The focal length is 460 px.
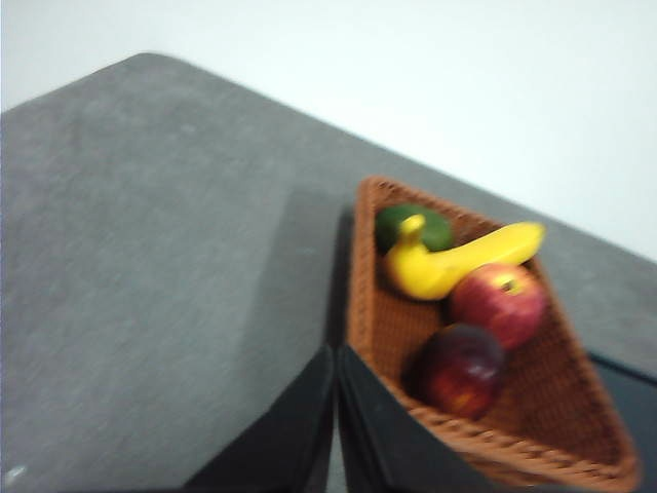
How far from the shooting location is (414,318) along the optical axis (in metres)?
0.402

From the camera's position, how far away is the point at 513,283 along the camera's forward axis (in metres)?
0.375

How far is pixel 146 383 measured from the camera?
0.267 meters

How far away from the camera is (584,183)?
29.73 inches

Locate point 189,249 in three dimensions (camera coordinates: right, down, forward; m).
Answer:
(-0.116, 0.002, 0.370)

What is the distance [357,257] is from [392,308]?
0.269 feet

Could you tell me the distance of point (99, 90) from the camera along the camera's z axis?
51.4cm

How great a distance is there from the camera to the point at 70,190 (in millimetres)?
369

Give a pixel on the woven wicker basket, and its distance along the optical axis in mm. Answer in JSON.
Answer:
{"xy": [518, 445], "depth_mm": 258}

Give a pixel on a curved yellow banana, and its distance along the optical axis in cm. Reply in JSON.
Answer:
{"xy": [456, 264], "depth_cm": 40.8}

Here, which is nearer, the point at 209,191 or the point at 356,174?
the point at 209,191

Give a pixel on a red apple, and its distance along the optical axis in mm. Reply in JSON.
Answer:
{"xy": [497, 304], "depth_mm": 356}

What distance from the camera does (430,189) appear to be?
26.62 inches

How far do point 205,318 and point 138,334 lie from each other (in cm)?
4.5

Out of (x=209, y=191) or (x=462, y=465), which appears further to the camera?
(x=209, y=191)

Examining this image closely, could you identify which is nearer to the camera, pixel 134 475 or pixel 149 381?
pixel 134 475

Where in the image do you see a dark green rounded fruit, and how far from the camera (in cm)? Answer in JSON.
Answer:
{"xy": [435, 230], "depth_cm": 43.8}

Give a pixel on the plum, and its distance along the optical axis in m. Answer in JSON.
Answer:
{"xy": [458, 368], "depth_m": 0.295}

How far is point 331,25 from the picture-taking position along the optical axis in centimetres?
64.2

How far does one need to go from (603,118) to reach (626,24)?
0.130 meters

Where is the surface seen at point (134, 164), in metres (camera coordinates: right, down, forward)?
(-0.185, -0.076, 0.431)

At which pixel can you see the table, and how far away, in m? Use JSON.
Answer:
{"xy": [155, 288], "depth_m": 0.324}
